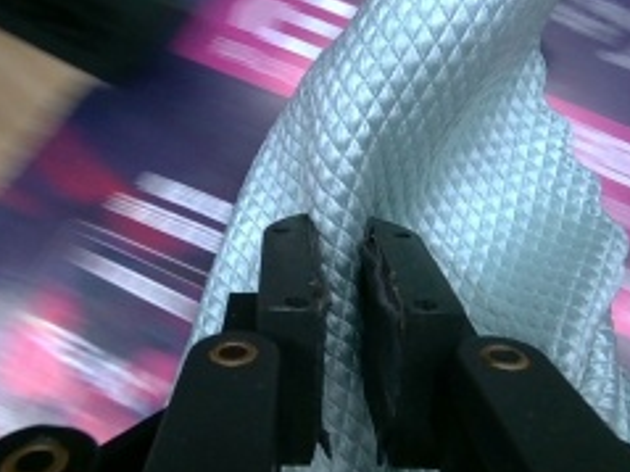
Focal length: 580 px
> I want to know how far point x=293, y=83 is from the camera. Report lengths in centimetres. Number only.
13.6
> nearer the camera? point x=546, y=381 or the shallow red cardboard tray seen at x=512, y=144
Shallow red cardboard tray not visible.
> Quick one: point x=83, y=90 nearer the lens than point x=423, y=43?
No.
